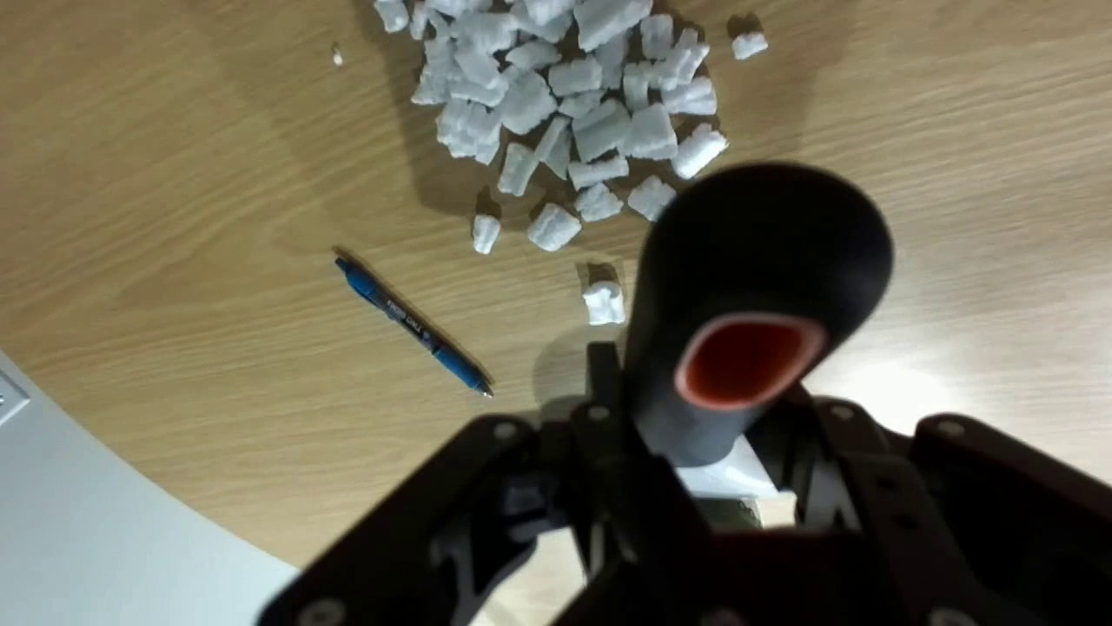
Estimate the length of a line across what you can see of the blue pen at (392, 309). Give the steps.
Real size ≈ 14.3 cm
Endpoints: (335, 260), (492, 395)
Size in pixels = √((492 - 335)² + (395 - 260)²) = 207 px
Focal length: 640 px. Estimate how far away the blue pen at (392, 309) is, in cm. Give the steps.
Depth = focal length × real size / size in pixels = 640 × 14.3 / 207 = 44.2 cm
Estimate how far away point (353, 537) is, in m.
0.093
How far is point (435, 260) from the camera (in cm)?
40.7
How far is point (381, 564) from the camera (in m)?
0.087
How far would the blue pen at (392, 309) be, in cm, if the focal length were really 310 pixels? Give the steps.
Depth = focal length × real size / size in pixels = 310 × 14.3 / 207 = 21.4 cm
